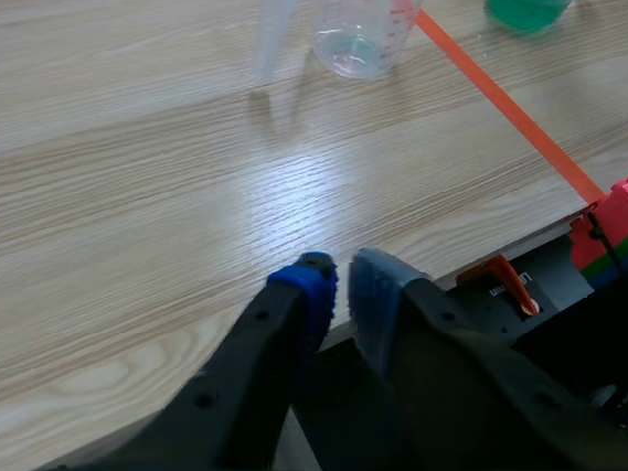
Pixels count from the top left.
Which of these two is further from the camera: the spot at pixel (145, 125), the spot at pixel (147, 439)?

spot at pixel (145, 125)

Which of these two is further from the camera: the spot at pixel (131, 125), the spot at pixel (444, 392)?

spot at pixel (131, 125)

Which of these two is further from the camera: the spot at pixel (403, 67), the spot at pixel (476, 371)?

spot at pixel (403, 67)

